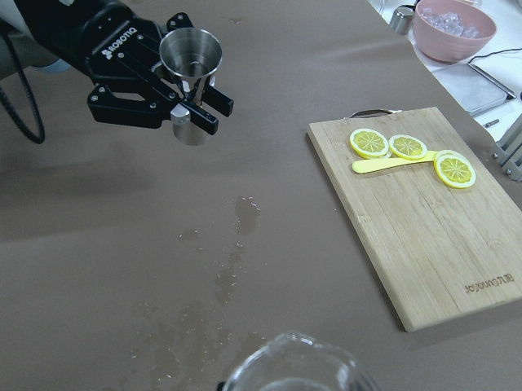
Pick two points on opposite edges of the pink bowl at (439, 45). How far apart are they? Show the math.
True size ≈ 18.9 cm
Edge pixels: (413, 31), (495, 31)
Size in the image = 495 - 413 = 82 px
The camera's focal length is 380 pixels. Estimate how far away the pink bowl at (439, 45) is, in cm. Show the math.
Distance = focal length · true size / size in the image = 380 · 18.9 / 82 = 87.6 cm
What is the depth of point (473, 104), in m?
0.804
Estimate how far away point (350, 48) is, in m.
0.764
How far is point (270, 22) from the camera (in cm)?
79.7
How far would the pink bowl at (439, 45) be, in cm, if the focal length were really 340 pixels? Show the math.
Distance = focal length · true size / size in the image = 340 · 18.9 / 82 = 78.4 cm
